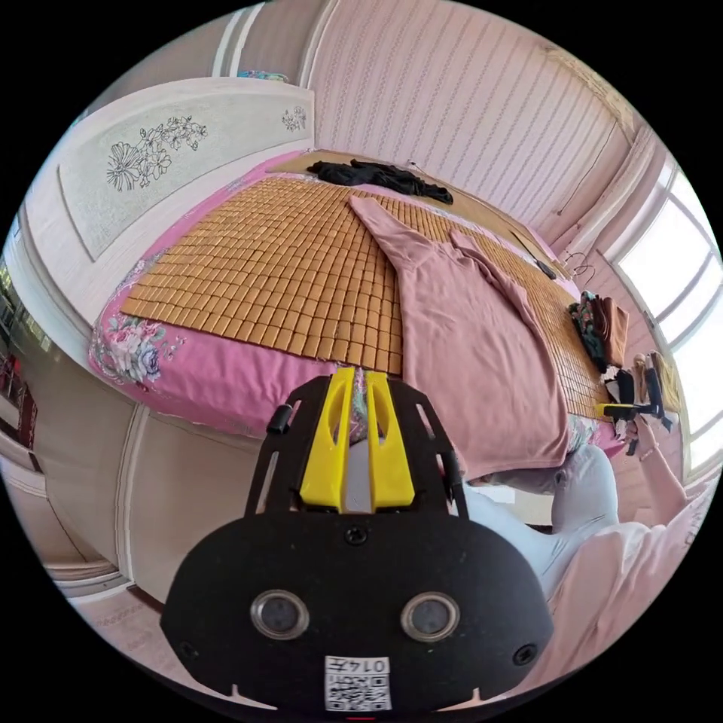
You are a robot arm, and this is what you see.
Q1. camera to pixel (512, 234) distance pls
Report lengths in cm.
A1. Looks like 105.0 centimeters.

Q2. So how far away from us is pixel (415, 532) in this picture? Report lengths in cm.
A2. I'd say 4.6 centimeters.

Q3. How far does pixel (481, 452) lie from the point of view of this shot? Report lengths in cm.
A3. The camera is 35.4 centimeters from pixel (481, 452).

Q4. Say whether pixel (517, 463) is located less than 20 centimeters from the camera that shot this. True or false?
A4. false

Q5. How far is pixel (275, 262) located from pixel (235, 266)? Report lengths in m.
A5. Approximately 0.095 meters.

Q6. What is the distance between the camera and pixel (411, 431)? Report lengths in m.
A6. Somewhere near 0.084 meters.

